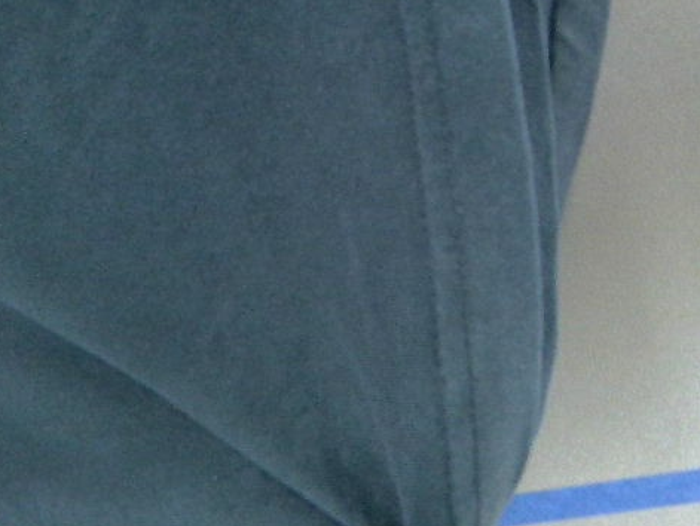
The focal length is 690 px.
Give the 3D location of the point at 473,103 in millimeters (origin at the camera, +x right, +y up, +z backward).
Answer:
(29, 37, -157)

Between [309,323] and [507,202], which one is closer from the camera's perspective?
[507,202]

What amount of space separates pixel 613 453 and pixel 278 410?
91mm

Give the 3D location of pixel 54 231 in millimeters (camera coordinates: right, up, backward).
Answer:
(-85, 9, -201)

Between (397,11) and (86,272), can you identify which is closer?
(397,11)

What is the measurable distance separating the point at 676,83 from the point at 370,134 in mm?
76

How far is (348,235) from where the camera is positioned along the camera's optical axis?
171 mm

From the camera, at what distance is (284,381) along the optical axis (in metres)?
0.183

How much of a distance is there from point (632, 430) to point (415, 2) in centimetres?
12.6

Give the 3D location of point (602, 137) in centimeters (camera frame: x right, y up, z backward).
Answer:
(6.4, 3.2, -16.9)

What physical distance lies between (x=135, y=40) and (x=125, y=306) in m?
0.075

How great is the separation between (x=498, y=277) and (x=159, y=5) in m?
0.118

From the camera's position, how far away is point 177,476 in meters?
0.201

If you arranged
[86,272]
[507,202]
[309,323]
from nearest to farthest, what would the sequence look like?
[507,202] < [309,323] < [86,272]

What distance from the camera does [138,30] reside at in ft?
0.621

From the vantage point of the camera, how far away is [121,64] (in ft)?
0.630

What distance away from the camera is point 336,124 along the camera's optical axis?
17.2 cm

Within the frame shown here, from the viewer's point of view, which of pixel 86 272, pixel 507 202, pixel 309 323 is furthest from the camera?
pixel 86 272

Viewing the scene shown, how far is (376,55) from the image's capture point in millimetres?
166

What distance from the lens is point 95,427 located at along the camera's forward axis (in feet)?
0.675

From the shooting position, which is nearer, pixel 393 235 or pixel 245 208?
pixel 393 235

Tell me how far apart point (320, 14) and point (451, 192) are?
0.191ft

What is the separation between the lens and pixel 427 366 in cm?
15.8
